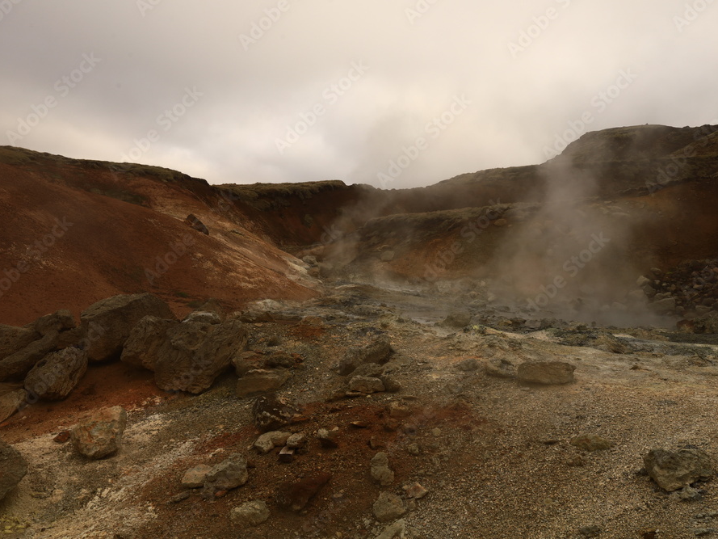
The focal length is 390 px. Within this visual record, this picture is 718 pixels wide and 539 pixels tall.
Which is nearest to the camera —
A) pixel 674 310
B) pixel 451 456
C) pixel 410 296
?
pixel 451 456

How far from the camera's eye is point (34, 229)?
19.7 metres

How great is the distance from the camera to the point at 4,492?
6.12 m

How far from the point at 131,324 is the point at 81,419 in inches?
121

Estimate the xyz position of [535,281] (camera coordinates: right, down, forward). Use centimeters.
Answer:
(1206, 84, 2631)

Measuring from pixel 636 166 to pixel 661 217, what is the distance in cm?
1465

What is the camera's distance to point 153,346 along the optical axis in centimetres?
1095

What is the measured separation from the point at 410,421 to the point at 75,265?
18.7 meters

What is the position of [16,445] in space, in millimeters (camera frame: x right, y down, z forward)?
(-7056, 3635, 8228)

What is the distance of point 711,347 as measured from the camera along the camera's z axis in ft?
38.7

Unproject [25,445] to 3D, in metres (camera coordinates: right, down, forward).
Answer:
(-6.88, 3.64, 8.23)

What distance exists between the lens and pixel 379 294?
26.3 meters

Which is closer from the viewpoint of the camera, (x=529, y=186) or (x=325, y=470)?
(x=325, y=470)

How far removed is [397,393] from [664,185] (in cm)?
3318

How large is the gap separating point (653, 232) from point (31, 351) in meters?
33.4

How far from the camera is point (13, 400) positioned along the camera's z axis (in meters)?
9.67

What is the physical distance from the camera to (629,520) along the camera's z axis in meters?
4.60

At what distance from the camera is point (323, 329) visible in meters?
14.7

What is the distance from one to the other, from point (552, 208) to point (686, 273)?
423 inches

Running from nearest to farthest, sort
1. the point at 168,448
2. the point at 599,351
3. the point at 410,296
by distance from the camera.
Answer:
the point at 168,448, the point at 599,351, the point at 410,296

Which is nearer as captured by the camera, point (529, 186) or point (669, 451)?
point (669, 451)

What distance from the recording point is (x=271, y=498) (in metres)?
5.99
